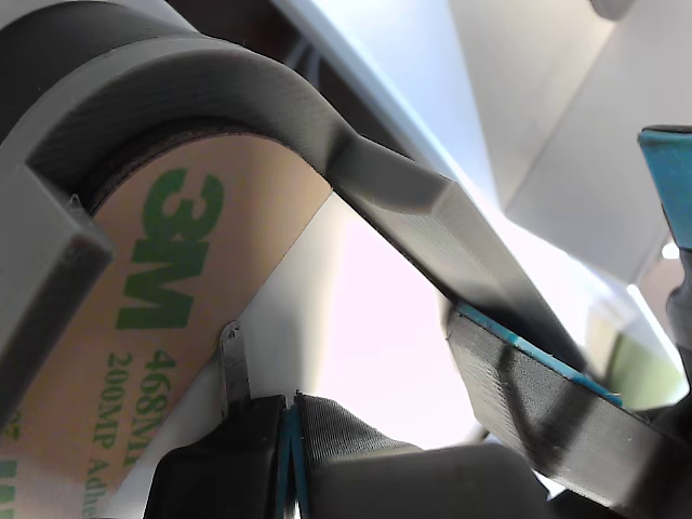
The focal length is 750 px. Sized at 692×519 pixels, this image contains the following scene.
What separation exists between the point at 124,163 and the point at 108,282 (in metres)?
0.015

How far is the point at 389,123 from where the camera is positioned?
265mm

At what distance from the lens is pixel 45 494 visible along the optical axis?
98mm

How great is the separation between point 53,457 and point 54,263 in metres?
0.041

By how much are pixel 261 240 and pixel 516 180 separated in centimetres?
23.2

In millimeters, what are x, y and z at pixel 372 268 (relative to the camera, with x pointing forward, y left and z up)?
(128, -2, 1)

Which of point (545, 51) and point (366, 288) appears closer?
point (366, 288)

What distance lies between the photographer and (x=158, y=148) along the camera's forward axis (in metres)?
0.089

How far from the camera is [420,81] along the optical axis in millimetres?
256

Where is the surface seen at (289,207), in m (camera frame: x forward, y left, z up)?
(0.108, 0.010, 0.010)

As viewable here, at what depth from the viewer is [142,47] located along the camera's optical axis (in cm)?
9.2

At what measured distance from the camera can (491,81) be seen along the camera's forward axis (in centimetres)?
27.9

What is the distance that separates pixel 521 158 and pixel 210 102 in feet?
0.784

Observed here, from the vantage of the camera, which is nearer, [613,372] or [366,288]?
[366,288]

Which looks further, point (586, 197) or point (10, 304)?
point (586, 197)

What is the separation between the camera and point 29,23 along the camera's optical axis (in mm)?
116

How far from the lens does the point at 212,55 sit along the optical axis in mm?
93

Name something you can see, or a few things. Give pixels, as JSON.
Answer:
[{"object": "protective film", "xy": [162, 324]}]
